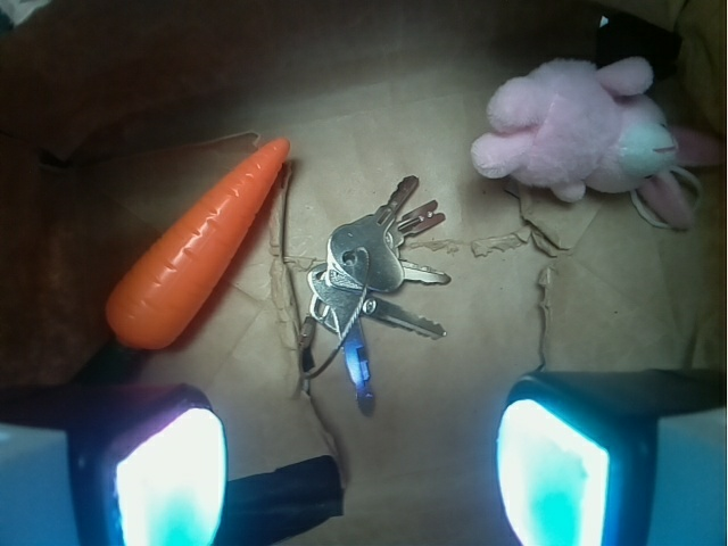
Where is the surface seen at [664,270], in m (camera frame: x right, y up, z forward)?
(0.132, 0.003, 0.146)

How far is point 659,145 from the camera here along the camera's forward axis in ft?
0.357

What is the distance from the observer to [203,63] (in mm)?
141

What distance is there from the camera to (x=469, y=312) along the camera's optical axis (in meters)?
0.154

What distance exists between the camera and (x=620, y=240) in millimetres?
150

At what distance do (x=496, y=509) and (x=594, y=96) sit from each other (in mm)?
156

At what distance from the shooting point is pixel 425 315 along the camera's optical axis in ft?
0.508

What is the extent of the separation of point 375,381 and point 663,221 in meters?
0.136

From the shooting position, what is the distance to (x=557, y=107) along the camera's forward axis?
0.113 metres

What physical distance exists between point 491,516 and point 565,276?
102mm

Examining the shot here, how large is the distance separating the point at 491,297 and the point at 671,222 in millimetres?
79

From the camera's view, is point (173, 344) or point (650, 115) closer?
point (650, 115)

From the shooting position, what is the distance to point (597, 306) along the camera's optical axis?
0.493ft

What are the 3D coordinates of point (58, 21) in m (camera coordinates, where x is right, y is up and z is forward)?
(-0.084, 0.076, 0.098)

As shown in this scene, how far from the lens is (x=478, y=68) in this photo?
155 mm

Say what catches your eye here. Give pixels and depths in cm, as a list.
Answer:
- silver keys (367, 280): 15.1 cm

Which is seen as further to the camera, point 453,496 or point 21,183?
point 453,496

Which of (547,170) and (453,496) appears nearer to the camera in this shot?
(547,170)
